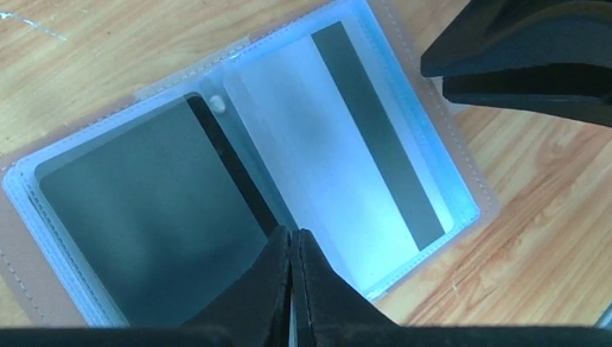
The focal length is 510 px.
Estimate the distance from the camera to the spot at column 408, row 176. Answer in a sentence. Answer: The depth is 7.4 inches.
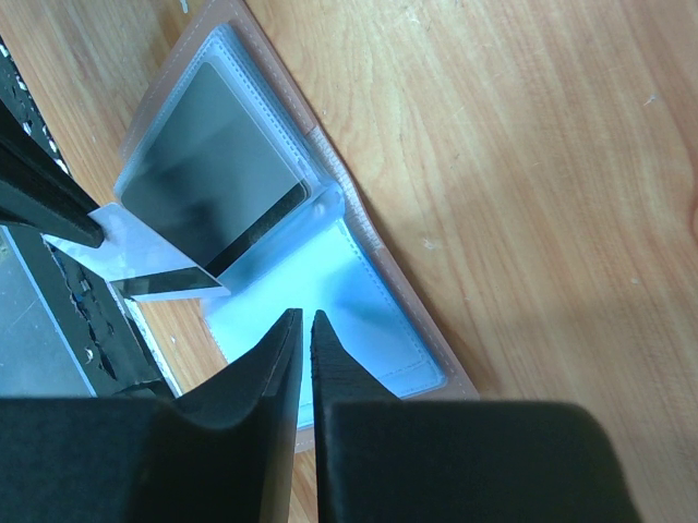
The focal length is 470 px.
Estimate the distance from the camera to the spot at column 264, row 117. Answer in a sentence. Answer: The depth is 5.7 inches.
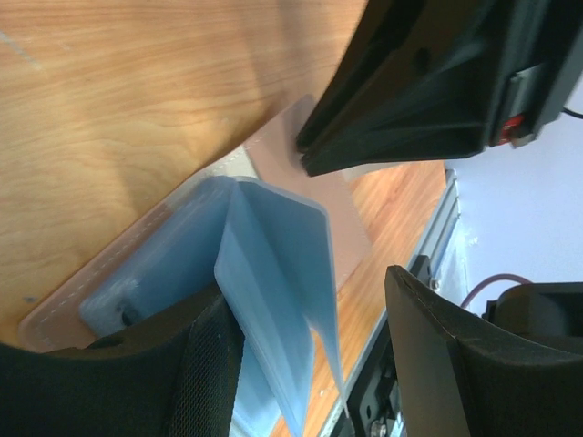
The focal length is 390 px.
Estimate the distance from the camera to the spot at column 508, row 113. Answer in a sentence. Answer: The depth is 5.5 inches.
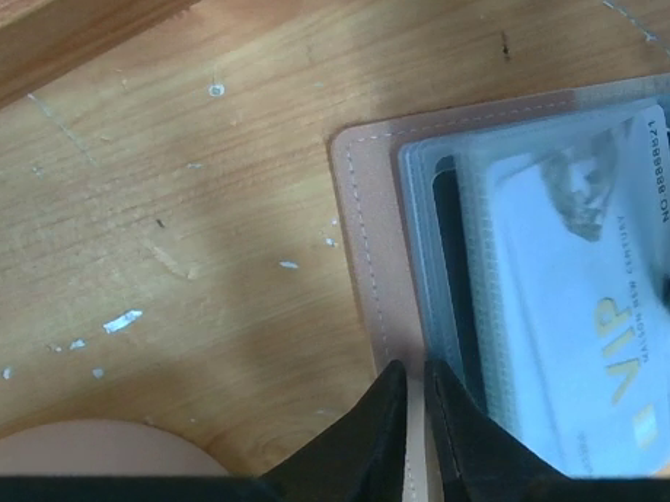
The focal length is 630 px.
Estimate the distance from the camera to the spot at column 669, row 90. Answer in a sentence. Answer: The depth is 5.8 inches.
